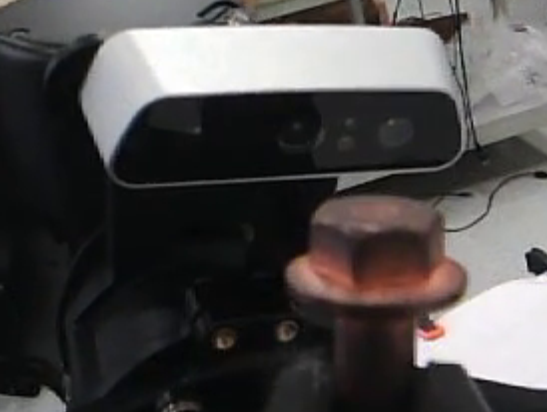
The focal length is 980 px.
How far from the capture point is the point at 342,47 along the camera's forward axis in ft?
0.608

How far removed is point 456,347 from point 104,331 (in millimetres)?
565

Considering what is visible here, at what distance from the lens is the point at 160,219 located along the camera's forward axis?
20.4 centimetres

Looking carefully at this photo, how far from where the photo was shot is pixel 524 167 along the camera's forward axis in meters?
2.714

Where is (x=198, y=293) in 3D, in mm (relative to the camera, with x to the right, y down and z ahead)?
(-15, 17, 199)

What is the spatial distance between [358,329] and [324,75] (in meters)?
0.084

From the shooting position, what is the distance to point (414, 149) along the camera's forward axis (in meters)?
0.184

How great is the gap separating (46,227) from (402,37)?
103 millimetres

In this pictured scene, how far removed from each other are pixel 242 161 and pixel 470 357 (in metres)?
0.580

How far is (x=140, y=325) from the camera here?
20.3cm

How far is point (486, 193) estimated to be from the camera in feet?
8.638

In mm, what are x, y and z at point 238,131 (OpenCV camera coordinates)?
(-6, -13, 176)

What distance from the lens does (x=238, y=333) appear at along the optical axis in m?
0.188

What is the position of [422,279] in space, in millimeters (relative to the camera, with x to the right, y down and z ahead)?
(15, 7, 99)

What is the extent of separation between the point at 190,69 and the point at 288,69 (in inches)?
0.69

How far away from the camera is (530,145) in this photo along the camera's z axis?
2.841 m

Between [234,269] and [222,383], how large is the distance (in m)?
0.031

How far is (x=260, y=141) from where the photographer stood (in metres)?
0.178
